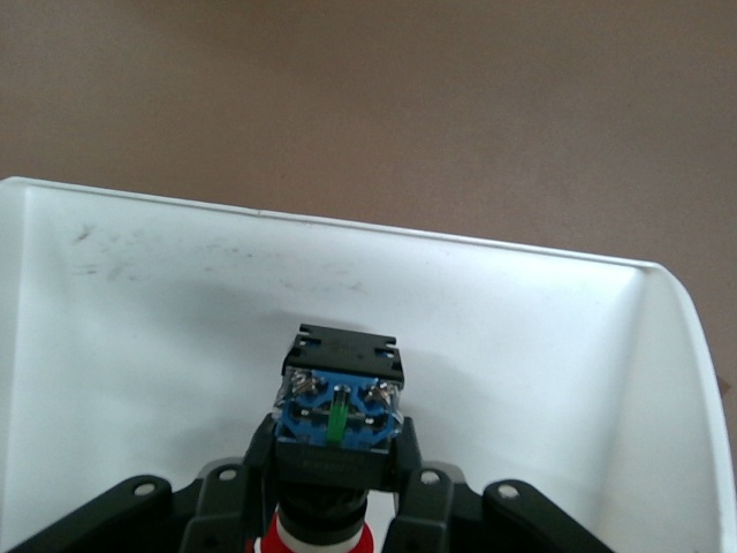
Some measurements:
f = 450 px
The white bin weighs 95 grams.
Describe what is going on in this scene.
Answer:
A black gripper is holding a switch-like part with a black and blue body and a red piece at its lower end. Behind it is a white plastic bin with some dark scuff marks on its inside wall. The bin sits against a plain brown surface.
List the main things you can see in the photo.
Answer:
Black gripper, switch-like part, white bin, brown surface
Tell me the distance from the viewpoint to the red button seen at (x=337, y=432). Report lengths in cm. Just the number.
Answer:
12
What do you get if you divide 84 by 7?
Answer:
It is 12
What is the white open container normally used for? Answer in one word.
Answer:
Storage
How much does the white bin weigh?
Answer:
The white bin weighs 95 grams.
